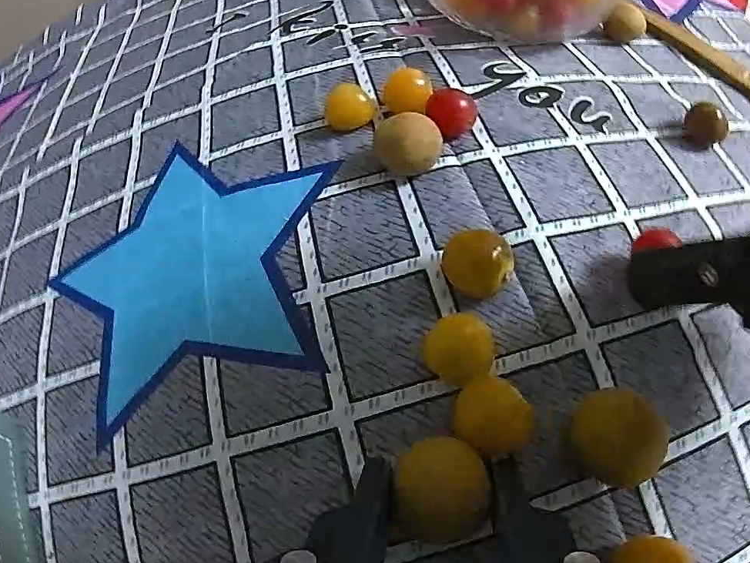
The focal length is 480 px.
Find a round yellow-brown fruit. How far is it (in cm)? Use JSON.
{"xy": [440, 497], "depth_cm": 11.1}
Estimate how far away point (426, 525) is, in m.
0.111
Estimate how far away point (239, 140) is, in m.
0.184
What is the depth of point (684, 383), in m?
0.142
